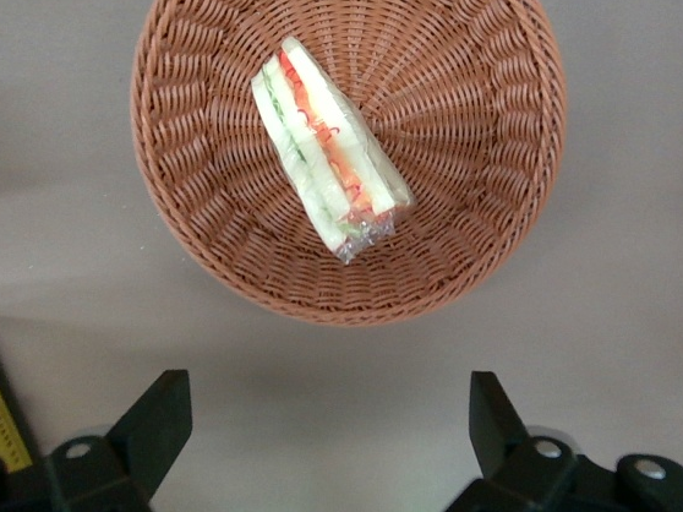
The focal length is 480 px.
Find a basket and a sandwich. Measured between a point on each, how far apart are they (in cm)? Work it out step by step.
Basket: pixel (488, 170), depth ≈ 36.7 cm
Sandwich: pixel (327, 151), depth ≈ 28.2 cm
Offset in the image plane ≈ 11.7 cm
Depth offset = 36.7 − 28.2 = 8.5 cm
Total distance = √(offset in the image plane² + depth offset²) = √(11.7² + 8.5²) = 14.5 cm
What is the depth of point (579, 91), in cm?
36.0
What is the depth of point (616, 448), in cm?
48.4
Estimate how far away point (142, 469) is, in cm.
11.7
